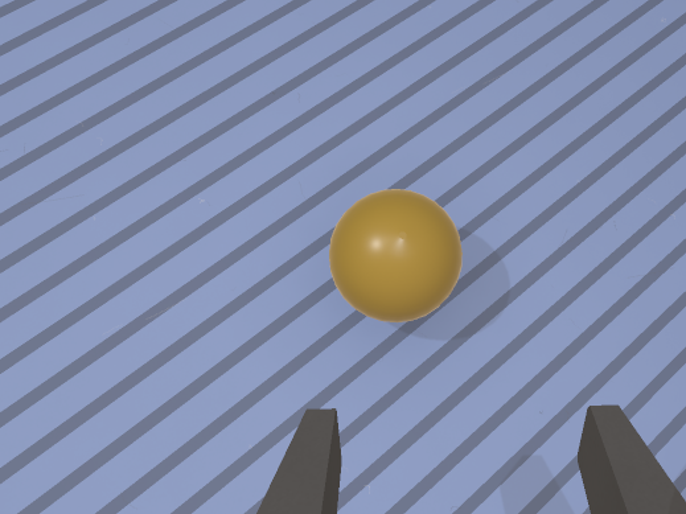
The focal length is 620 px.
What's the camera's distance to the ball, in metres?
I'd say 0.178 metres.
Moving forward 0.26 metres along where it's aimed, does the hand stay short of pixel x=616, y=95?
no
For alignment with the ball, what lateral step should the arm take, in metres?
Approximately 0.014 metres to the left.
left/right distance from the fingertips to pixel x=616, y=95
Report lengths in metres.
For pixel x=616, y=95: 0.075 metres to the right.
